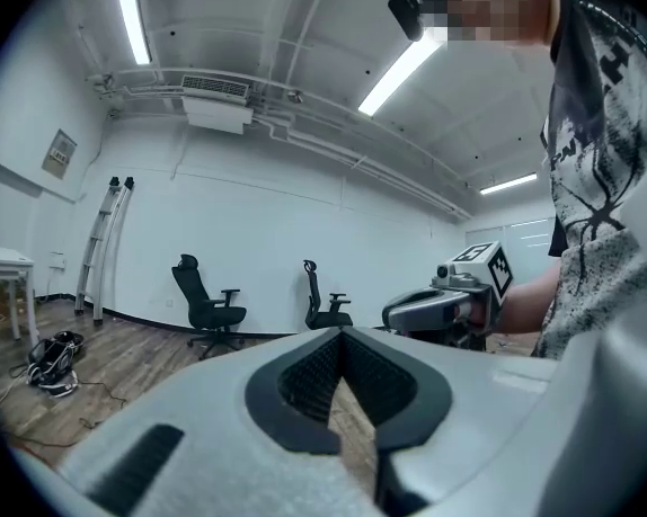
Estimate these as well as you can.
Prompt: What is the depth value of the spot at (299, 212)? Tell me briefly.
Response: The distance between the lens and the spot at (299, 212) is 2.38 metres.

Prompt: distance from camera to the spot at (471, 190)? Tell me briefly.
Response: The depth of the spot at (471, 190) is 3.39 metres.

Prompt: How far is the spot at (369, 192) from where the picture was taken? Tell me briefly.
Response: The spot at (369, 192) sits 2.81 metres from the camera.

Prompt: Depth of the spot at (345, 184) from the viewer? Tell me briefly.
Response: Seen from the camera, the spot at (345, 184) lies at a depth of 2.65 metres.

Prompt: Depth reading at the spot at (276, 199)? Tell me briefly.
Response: The depth of the spot at (276, 199) is 2.27 metres.

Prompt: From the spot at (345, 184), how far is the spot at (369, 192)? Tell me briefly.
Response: The 3D distance between the spot at (345, 184) and the spot at (369, 192) comes to 0.48 metres.

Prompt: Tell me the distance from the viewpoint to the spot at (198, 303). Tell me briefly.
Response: In camera coordinates, the spot at (198, 303) has a depth of 1.56 metres.

